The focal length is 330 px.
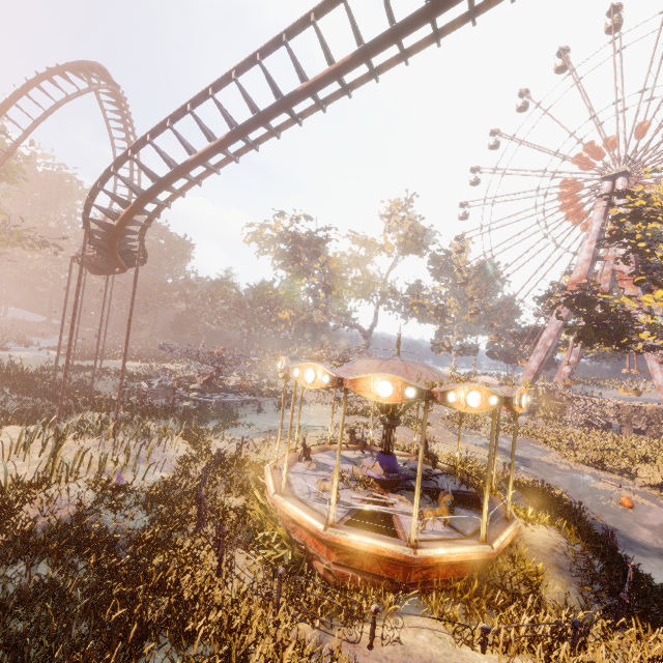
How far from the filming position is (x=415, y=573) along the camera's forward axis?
7.67m

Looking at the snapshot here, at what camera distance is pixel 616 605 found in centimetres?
779

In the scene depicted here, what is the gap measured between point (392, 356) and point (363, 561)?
5.72 metres

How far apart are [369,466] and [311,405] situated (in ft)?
62.6

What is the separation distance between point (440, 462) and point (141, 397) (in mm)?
21559

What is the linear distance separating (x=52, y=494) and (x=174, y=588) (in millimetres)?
4389

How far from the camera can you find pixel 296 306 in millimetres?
76125

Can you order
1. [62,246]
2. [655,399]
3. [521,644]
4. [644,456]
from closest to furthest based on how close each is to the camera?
[521,644], [644,456], [655,399], [62,246]

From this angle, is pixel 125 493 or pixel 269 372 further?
pixel 269 372

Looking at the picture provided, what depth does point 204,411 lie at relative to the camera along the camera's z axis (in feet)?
72.3

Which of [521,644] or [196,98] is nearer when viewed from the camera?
[521,644]

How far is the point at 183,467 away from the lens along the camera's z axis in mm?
14078

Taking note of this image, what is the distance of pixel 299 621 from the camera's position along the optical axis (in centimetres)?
665

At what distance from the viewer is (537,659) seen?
5918mm

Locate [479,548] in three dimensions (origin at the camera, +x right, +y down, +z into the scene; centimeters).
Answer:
(343, 505, 771)

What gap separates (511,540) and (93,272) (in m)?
26.2

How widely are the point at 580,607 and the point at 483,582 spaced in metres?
2.03

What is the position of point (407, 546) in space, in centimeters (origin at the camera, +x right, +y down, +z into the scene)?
(172, 486, 750)

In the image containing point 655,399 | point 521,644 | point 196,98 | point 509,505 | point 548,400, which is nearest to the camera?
point 521,644

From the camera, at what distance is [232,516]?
11.2 meters

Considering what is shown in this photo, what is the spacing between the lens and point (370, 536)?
25.6 feet

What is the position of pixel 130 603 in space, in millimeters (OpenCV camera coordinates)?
(-4181, 5643, 6879)
